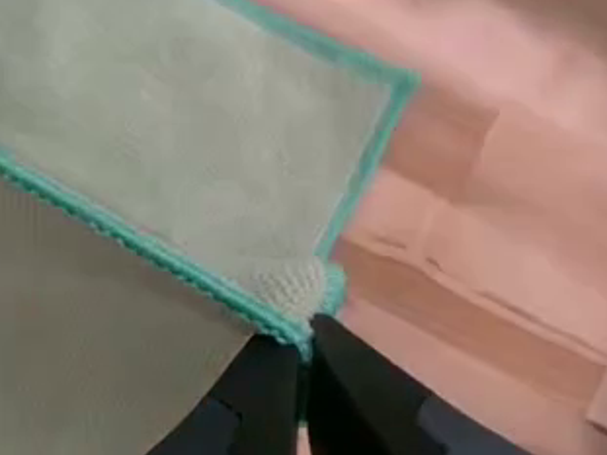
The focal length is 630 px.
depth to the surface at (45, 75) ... 8.3 in
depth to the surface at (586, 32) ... 9.5 in
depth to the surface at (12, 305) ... 8.0 in
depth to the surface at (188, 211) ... 8.4 in
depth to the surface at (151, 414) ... 8.1 in
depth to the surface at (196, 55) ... 8.6 in
